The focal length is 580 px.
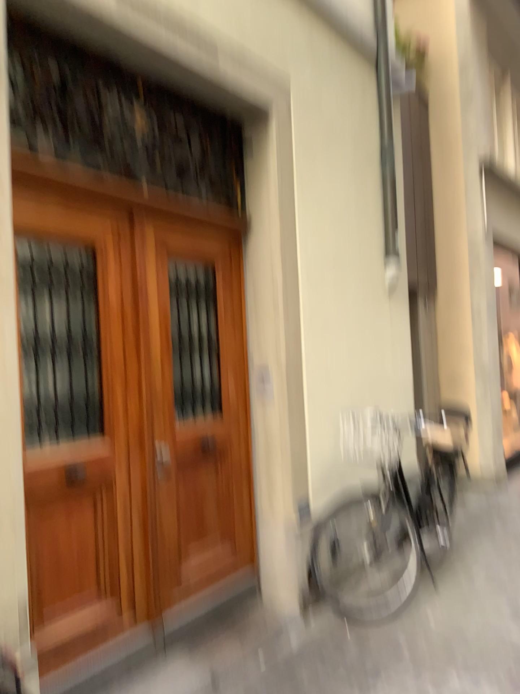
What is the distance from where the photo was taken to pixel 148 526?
274 cm

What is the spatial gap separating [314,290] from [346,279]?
49 cm

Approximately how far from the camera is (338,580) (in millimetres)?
3303

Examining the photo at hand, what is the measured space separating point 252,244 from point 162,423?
3.77ft

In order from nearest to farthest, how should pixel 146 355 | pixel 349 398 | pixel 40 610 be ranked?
pixel 40 610, pixel 146 355, pixel 349 398

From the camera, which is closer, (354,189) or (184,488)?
(184,488)

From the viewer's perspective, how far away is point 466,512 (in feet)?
16.4

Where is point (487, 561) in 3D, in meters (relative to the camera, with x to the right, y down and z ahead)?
(1.55, 1.47, 3.96)

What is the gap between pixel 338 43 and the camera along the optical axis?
4000 millimetres

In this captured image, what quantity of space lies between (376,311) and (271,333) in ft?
4.30

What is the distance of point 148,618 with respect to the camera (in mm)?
2734

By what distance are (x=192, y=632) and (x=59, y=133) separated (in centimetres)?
240

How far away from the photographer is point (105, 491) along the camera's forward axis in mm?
2600

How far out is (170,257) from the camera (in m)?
2.95

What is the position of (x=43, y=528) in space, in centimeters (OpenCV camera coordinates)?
(-88, 74, 234)

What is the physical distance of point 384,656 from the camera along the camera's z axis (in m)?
2.72

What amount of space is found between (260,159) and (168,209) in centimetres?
72

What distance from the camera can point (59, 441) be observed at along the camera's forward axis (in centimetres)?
242

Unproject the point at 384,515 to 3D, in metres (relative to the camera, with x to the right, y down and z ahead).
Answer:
(0.81, 1.12, 3.80)

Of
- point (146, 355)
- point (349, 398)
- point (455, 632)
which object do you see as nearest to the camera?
point (146, 355)

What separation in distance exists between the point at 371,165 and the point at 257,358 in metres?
1.94

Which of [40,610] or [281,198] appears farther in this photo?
[281,198]

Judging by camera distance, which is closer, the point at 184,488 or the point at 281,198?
the point at 184,488
